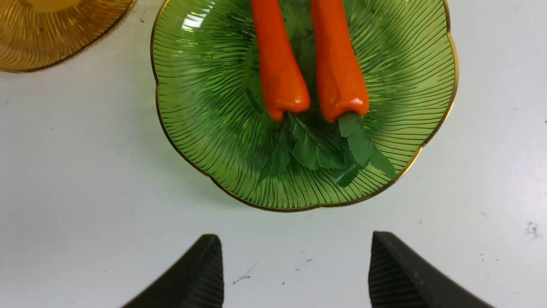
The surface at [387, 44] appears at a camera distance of 347 millimetres.
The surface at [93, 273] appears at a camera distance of 369 millimetres.
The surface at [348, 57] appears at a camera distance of 321 millimetres.
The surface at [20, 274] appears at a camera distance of 377 millimetres.
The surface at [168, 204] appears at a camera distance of 365 millimetres.
